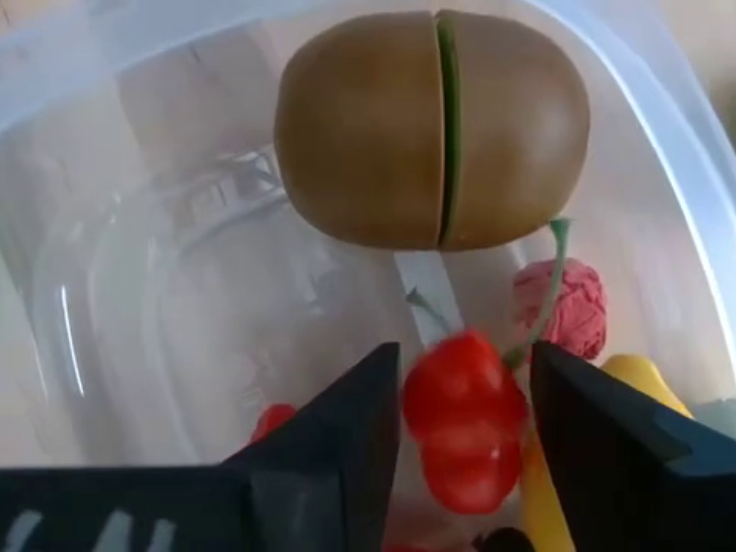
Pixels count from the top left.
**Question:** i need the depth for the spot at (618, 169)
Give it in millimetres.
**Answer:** 138mm.

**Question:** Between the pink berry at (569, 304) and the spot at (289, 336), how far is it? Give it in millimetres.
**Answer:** 75mm.

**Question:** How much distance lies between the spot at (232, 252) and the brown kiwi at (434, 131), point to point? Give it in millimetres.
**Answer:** 73mm.

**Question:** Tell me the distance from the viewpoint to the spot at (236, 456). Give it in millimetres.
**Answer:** 63mm.

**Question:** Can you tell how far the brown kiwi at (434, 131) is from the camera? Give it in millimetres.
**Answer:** 92mm.

